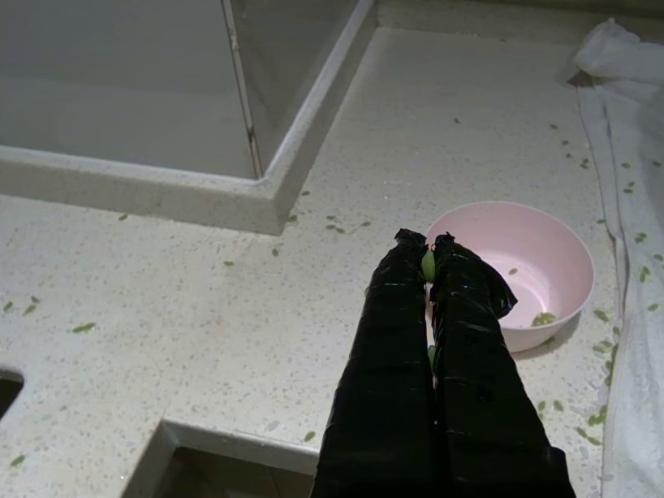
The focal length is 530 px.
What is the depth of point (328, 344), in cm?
37.7
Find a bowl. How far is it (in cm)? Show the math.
Position in the image: (542, 252)
Endpoints: (476, 202), (566, 323)
Apparent size = sqrt((566 - 476)**2 + (323 - 202)**2) = 151 px
Real size ~ 11.4 cm
Distance = focal length * real size / apparent size = 530 * 11.4 / 151 = 40.0 cm
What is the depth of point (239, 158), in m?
0.41
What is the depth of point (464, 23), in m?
0.70
